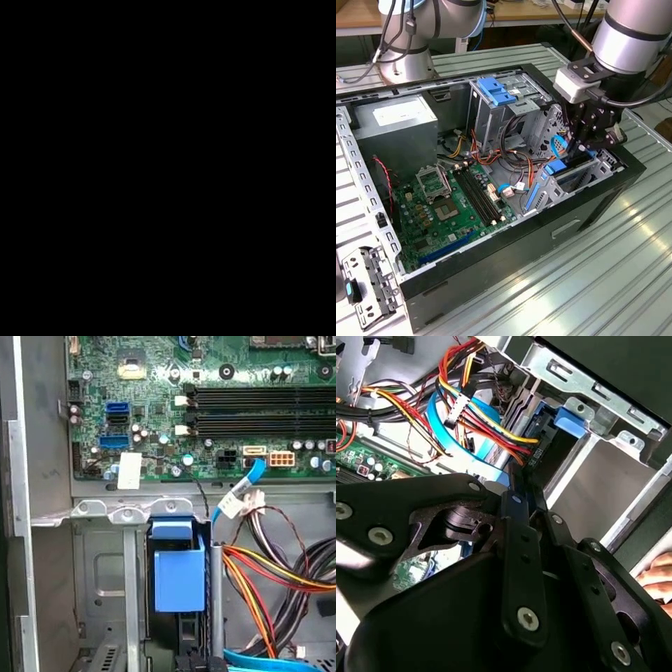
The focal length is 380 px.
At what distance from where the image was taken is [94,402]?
0.978 ft

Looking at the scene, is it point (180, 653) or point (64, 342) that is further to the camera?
point (64, 342)

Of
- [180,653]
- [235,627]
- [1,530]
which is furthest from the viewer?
[235,627]

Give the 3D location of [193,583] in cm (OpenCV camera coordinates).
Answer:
(1.1, 3.4, 16.1)

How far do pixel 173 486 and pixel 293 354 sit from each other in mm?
135

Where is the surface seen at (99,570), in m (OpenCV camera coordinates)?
(-0.057, 0.056, 0.318)

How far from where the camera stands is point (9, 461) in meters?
0.150

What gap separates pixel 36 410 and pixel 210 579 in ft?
0.499

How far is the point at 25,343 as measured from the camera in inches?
8.93

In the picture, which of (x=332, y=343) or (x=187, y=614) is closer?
(x=187, y=614)

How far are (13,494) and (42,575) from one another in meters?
0.102

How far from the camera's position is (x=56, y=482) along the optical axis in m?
0.275

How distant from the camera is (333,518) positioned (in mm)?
311

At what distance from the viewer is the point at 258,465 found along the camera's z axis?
0.254 m

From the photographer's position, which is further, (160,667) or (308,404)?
(308,404)

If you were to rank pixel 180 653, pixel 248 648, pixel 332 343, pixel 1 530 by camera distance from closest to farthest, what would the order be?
pixel 1 530 < pixel 180 653 < pixel 248 648 < pixel 332 343

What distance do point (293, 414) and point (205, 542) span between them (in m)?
0.167

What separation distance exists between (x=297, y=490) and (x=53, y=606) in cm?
20.6

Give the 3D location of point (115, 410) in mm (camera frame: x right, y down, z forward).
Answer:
(-39, -69, 292)

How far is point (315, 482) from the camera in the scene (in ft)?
1.013

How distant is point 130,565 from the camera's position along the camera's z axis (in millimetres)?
164

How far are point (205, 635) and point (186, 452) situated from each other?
0.533 feet

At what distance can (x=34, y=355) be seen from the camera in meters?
0.240
